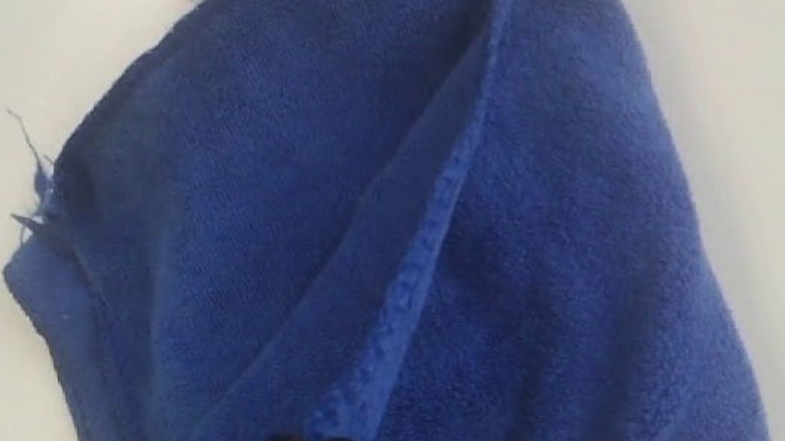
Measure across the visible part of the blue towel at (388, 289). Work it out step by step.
Physical size: about 17.5 cm
Edge pixels: (68, 400), (686, 186)
Apparent size = sqrt((686 - 68)^2 + (400 - 186)^2) = 654 px
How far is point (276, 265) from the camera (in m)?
0.184
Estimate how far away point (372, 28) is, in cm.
17.8
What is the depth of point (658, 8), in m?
0.194
